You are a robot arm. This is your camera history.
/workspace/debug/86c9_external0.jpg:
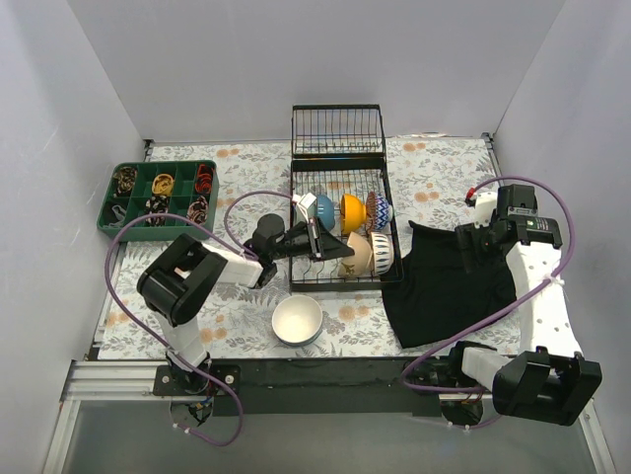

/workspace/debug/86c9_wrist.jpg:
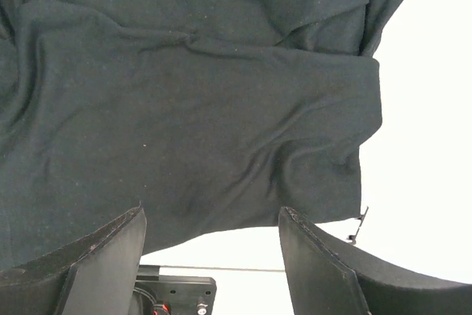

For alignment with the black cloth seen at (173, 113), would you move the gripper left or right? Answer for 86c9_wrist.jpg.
left
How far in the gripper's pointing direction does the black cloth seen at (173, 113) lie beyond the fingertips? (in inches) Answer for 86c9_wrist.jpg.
5
